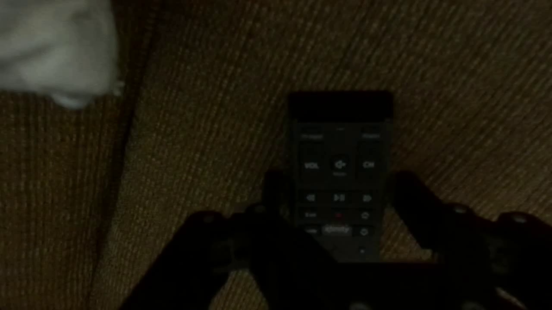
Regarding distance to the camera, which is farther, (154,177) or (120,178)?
(120,178)

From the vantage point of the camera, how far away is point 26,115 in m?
0.153

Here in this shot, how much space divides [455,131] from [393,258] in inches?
3.03

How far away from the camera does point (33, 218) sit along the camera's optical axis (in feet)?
0.598

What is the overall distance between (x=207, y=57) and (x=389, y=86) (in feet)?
0.277

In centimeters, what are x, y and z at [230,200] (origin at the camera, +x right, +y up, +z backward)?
(-2.6, -2.4, -17.2)

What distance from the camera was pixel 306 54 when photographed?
0.458 ft

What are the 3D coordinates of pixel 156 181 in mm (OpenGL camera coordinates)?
(-69, -14, -179)

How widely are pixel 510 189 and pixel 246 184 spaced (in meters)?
0.131

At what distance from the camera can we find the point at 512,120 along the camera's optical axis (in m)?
0.141

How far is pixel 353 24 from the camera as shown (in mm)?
132

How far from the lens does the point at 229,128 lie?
0.157 m

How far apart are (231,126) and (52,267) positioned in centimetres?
15.5

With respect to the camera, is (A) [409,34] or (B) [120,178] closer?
(A) [409,34]

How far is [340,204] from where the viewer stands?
14.7cm

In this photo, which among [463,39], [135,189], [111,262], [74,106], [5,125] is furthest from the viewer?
[111,262]

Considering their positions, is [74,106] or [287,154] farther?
[287,154]

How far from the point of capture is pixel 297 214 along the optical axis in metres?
0.150

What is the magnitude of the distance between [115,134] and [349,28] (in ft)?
0.450

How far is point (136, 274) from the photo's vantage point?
0.670ft

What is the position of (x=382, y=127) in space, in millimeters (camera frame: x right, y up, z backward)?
(44, 12, -133)

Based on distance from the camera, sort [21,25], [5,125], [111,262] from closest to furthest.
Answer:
[21,25]
[5,125]
[111,262]

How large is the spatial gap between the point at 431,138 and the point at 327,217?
0.201ft
